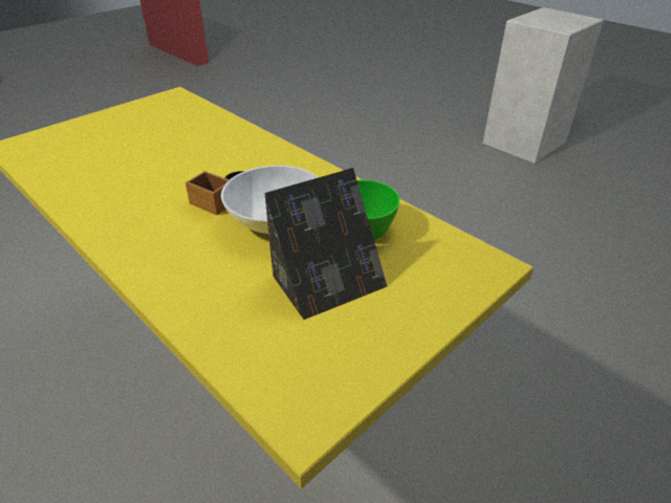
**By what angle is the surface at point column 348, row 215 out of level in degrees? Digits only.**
55

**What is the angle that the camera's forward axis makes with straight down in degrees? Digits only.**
51

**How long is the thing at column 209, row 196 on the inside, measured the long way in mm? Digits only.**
62

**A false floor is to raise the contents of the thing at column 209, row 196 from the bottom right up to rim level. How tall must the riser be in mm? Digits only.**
43

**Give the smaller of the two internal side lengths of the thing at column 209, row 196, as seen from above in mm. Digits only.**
43

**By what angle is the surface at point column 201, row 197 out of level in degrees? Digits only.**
90

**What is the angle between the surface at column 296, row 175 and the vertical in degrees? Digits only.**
21

